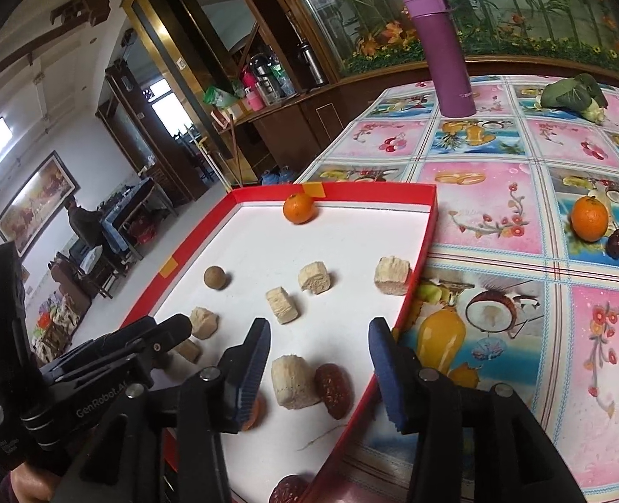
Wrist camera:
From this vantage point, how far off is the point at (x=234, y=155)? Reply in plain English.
The depth is 2027 mm.
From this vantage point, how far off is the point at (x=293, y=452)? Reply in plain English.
The depth is 118 mm.
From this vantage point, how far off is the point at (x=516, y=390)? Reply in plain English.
The depth is 90 mm.
